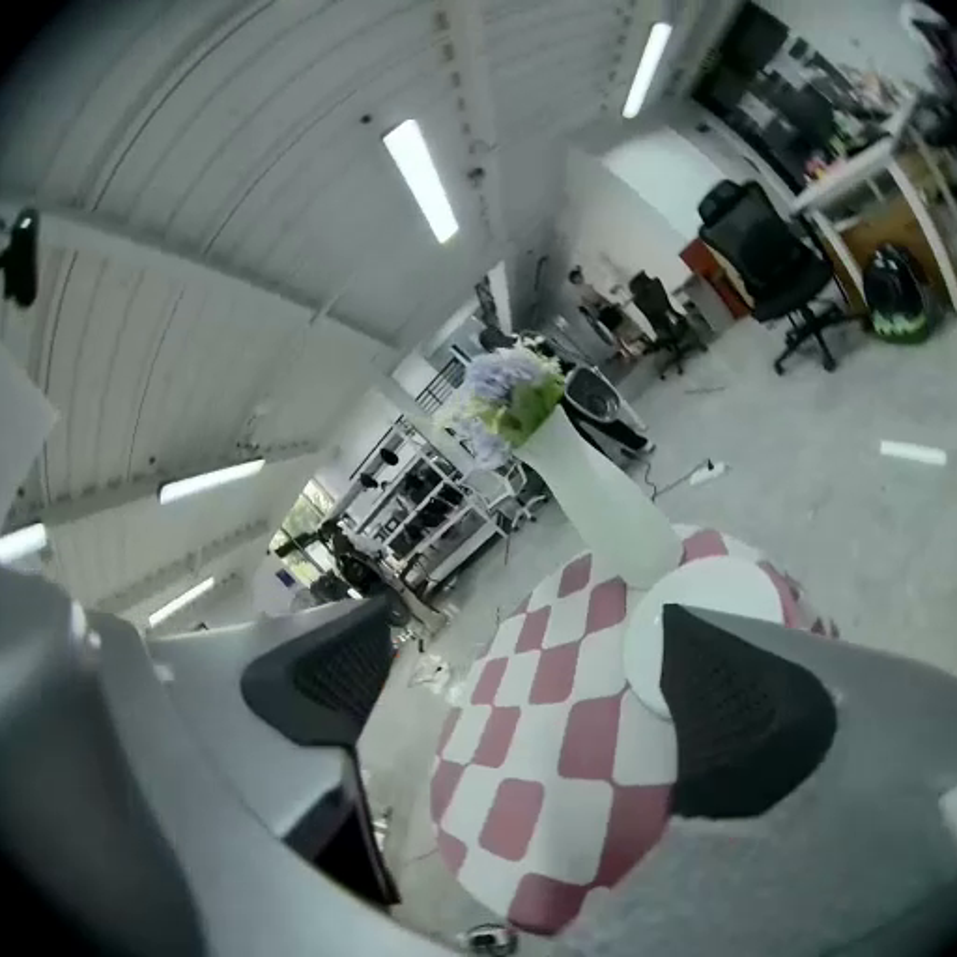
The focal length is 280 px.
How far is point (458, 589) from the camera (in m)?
3.071
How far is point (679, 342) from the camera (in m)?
2.950
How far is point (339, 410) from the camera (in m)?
3.543
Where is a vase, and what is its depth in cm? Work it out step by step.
Location: (625, 529)
Edges: (576, 527), (627, 477)
Span in pixels = sqrt((627 - 576)^2 + (527 - 477)^2) = 71 px
Real span: about 8.0 cm
Distance = focal length * real span / span in pixels = 280 * 8.0 / 71 = 31.5 cm
